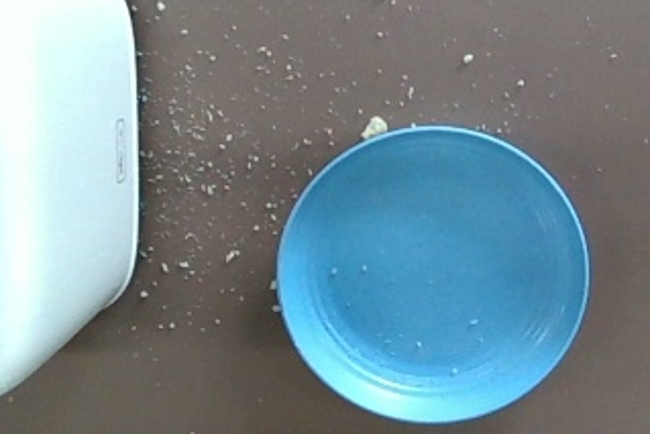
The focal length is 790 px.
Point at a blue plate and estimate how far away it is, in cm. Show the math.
Position in the image: (432, 257)
Edges: (278, 275), (587, 275)
Size in the image = 587 - 278 = 309 px
Actual size: about 19.6 cm
Distance = focal length * actual size / size in the image = 790 * 19.6 / 309 = 50.1 cm
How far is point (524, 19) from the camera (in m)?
0.492
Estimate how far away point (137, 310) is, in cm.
52.8
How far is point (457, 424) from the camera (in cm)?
54.9
